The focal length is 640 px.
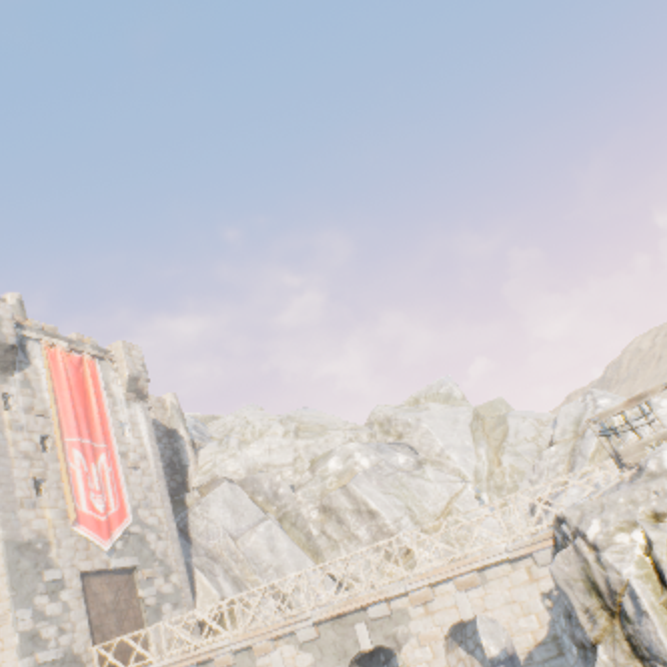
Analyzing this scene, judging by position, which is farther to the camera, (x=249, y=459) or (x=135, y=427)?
(x=249, y=459)

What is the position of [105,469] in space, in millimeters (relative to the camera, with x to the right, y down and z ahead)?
(-9581, 5870, 26493)

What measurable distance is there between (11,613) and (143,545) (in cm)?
691

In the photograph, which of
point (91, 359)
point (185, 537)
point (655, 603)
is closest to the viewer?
point (655, 603)

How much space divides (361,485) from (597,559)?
95.5ft

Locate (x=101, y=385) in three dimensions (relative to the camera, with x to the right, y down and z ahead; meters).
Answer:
(-10.49, 2.54, 28.84)

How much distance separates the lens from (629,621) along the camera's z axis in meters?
7.44

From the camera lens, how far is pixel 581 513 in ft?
28.1

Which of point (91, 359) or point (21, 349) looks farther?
point (91, 359)

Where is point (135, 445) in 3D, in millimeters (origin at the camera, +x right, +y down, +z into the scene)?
(-9111, 5328, 29094)

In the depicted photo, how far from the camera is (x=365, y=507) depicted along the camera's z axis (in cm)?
3542

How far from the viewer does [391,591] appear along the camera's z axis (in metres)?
17.3

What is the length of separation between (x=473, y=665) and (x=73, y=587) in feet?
46.7

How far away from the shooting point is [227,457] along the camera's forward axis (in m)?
37.6

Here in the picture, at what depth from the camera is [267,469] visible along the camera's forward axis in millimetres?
38457

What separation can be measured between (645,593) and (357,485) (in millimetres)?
29884

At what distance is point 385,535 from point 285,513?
5.98 meters

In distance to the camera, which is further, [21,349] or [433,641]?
[21,349]

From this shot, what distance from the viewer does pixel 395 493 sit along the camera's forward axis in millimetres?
36335

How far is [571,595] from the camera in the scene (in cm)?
852

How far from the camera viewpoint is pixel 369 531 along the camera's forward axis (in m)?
34.7

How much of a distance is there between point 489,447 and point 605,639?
3280 centimetres

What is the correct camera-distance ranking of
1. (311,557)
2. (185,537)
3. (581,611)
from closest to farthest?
(581,611) < (185,537) < (311,557)
